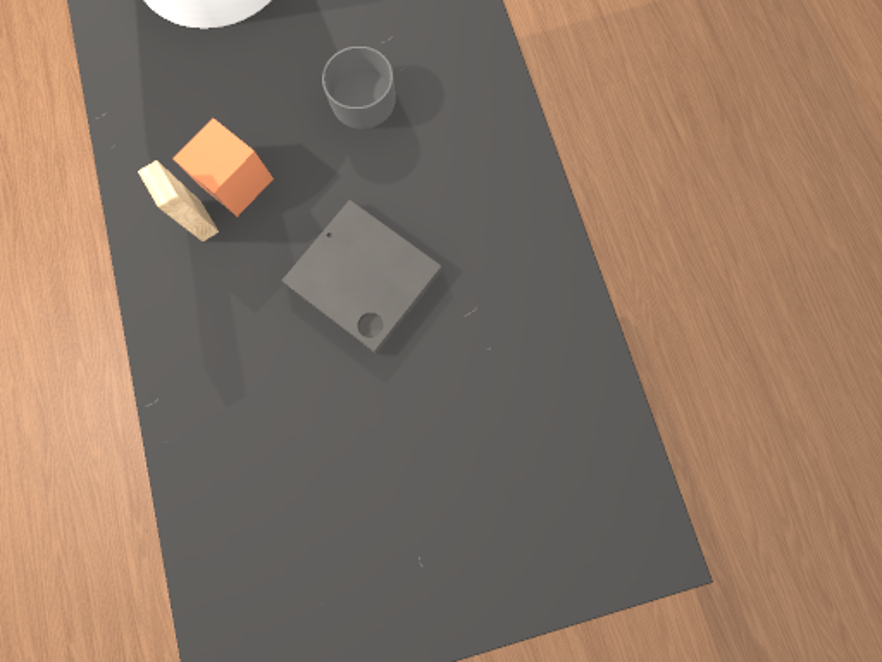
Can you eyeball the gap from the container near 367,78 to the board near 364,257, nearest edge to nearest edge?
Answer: around 9.3 centimeters
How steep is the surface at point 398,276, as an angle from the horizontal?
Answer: around 0 degrees
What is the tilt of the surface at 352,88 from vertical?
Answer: around 90 degrees
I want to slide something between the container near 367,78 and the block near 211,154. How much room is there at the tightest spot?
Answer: around 10.0 centimeters
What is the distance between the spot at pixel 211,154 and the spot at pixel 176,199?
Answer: around 7.0 centimeters
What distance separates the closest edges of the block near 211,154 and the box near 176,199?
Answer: around 1.3 centimeters
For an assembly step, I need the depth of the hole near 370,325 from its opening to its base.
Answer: around 0.9 centimeters
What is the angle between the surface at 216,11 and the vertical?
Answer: around 2 degrees
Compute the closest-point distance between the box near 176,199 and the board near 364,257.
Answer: around 9.8 centimeters
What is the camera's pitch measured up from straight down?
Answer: around 11 degrees
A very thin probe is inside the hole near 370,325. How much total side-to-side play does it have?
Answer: around 2.7 centimeters
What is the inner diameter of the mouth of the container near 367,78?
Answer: around 7.2 centimeters
